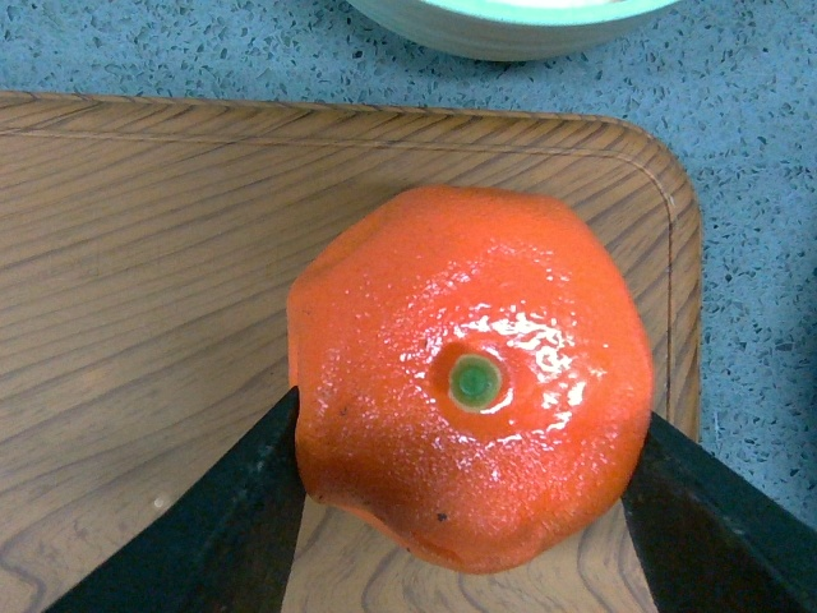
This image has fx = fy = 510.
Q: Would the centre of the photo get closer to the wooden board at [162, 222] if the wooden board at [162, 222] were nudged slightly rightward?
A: Yes
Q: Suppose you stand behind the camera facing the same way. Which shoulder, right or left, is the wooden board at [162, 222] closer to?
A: Left
